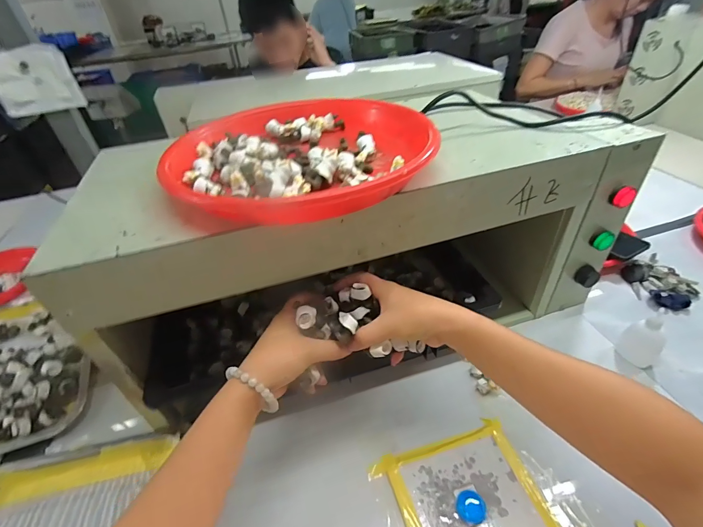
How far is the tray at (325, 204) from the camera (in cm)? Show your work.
Edge pixels: (157, 180), (440, 145)
Physical span ≈ 33.4 cm
Span in the image = √((440 − 157)² + (180 − 145)²) = 285 px
Focal length ≈ 350 px
Distance = focal length × physical span ÷ span in the image = 350 × 33.4 ÷ 285 = 41.0 cm
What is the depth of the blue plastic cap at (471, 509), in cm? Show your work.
Edge pixels: (471, 489), (471, 525)
Physical span ≈ 3.8 cm
Span in the image = 525 − 489 = 36 px
Distance = focal length × physical span ÷ span in the image = 350 × 3.8 ÷ 36 = 36.9 cm
